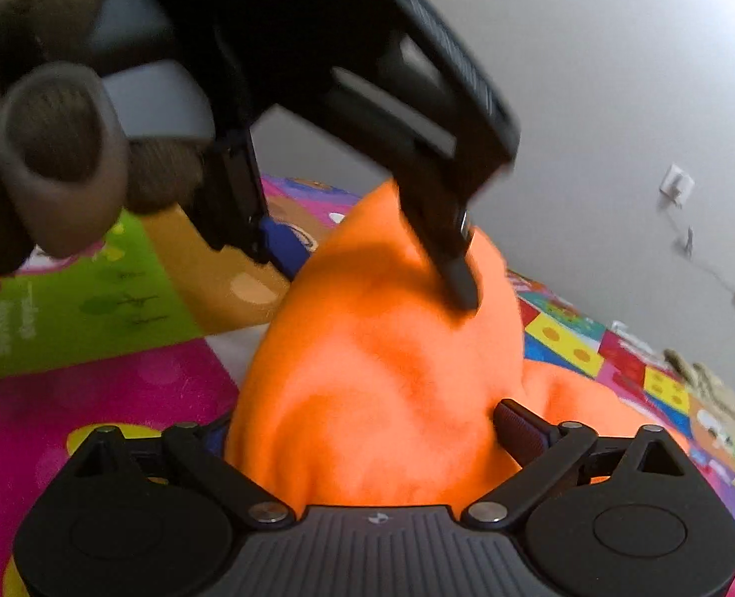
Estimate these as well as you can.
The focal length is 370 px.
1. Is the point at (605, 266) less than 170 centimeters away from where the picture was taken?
yes
